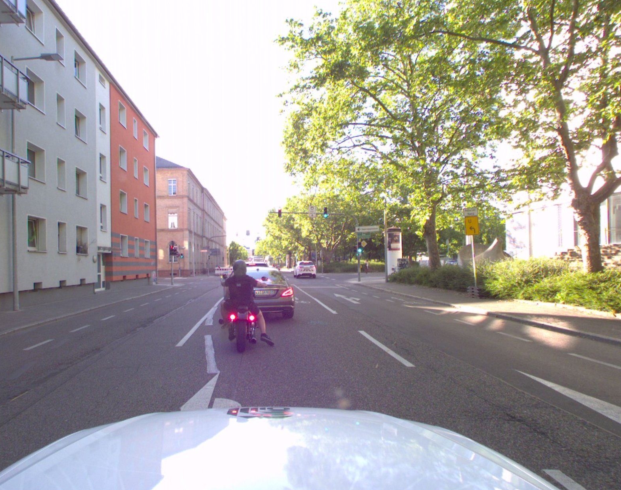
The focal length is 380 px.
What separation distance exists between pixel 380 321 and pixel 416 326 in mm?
969

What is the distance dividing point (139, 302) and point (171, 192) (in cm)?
4350

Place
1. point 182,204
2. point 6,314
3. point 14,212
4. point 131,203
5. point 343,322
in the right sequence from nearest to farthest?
point 343,322 → point 6,314 → point 14,212 → point 131,203 → point 182,204

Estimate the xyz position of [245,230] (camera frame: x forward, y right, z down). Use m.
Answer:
(51.25, -9.04, -1.89)

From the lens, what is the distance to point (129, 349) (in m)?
6.65

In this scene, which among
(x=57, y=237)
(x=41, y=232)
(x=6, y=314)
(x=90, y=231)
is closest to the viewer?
(x=6, y=314)

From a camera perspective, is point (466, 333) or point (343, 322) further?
point (343, 322)

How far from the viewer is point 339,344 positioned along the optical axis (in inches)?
287

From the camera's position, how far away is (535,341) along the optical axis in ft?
26.6

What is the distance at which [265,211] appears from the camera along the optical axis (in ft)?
247

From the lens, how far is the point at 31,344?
23.4 ft

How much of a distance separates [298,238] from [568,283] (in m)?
58.8

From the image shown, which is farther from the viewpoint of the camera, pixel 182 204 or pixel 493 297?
pixel 182 204

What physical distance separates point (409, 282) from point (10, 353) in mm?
20847

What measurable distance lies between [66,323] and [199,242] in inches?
1859

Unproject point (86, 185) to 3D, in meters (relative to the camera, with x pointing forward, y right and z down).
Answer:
(17.81, -11.21, -2.92)

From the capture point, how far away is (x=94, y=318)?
35.3 ft

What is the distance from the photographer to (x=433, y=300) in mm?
15976

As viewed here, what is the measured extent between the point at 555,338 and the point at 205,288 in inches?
776

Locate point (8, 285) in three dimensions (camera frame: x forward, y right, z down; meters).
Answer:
(11.55, -10.21, 1.32)

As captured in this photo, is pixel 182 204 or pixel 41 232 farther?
pixel 182 204

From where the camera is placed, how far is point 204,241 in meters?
59.2

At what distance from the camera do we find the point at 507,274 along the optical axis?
48.6ft
